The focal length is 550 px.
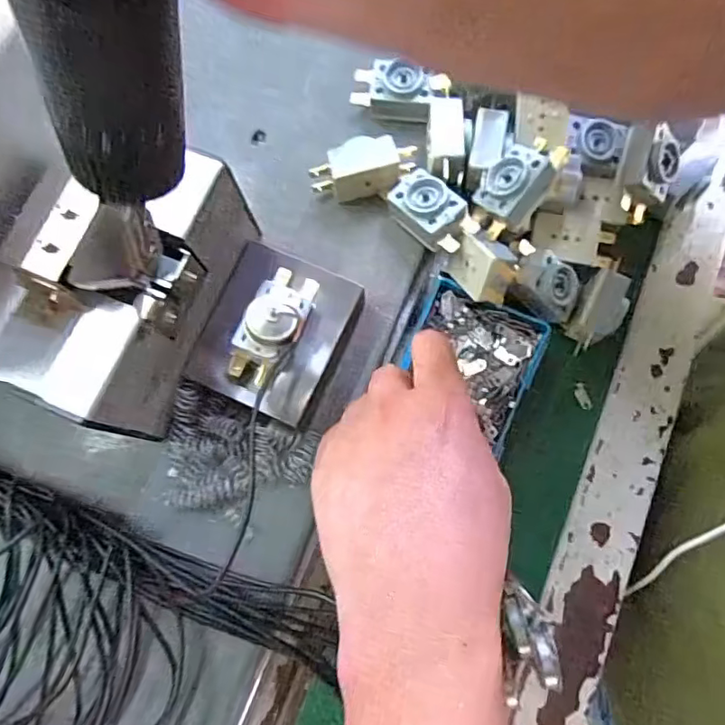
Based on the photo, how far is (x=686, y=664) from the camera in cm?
28.6

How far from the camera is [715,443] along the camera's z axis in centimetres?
30.6

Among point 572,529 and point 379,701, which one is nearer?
point 379,701

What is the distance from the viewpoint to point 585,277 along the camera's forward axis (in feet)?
1.100

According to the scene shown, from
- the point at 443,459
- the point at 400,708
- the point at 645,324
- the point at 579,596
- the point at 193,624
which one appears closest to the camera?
the point at 400,708

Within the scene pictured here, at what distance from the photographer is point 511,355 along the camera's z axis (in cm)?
31.3

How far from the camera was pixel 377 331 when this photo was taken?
1.006 feet

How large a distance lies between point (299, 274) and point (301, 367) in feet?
0.160

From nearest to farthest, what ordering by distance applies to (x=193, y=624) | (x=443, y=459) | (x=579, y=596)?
(x=443, y=459) → (x=193, y=624) → (x=579, y=596)

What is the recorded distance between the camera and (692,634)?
291 millimetres

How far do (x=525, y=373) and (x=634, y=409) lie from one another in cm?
7.1

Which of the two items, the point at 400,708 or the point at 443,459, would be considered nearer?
the point at 400,708

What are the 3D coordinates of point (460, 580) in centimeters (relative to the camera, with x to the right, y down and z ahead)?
(3.4, 7.6, 19.1)

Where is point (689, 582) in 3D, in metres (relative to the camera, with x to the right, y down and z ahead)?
(0.181, 0.122, 0.305)

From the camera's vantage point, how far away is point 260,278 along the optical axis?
0.290 m

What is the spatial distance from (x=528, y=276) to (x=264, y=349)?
152 mm

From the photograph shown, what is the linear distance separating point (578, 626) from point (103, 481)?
0.875ft

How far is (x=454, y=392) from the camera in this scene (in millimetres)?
230

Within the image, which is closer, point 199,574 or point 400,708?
point 400,708

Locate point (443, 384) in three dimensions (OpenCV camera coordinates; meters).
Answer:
(0.034, 0.009, 0.232)

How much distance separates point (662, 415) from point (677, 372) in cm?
2.8

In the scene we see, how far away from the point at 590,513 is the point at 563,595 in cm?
4.7

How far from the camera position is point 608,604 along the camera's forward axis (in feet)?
0.977
